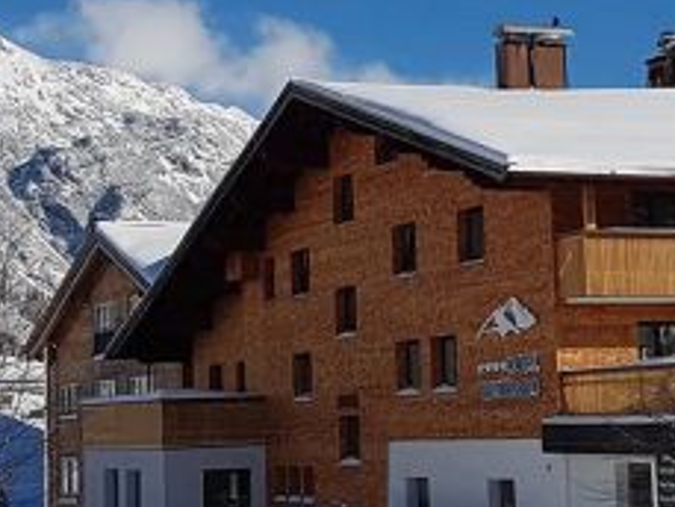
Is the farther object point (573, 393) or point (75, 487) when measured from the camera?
point (75, 487)

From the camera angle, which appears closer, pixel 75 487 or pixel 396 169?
pixel 396 169

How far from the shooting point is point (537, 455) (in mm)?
32801

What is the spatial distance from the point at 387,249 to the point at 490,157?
7.69 meters

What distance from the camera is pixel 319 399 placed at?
4168 cm

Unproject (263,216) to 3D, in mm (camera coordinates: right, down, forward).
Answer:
(-1729, -878, 45188)

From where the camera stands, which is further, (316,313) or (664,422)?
(316,313)

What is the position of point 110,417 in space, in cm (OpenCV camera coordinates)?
(-528, 380, 4511)

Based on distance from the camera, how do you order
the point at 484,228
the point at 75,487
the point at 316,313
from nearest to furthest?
the point at 484,228
the point at 316,313
the point at 75,487

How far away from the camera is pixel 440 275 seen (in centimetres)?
3665

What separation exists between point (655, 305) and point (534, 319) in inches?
88.5

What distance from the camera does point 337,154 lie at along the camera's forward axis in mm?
41292

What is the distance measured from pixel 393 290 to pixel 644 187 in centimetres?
696

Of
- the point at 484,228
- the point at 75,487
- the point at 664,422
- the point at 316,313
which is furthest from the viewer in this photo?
the point at 75,487

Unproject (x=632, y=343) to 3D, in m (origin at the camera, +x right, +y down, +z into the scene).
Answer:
(5.17, 1.57, 33.38)

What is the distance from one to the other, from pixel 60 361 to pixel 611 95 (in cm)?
2618

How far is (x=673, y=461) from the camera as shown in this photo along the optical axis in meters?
27.2

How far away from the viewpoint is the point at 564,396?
3264cm

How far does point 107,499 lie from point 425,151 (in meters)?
15.1

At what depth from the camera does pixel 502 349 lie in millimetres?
34295

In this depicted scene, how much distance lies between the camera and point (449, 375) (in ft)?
121

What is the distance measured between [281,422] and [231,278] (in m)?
4.79

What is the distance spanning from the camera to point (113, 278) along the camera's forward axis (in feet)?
185
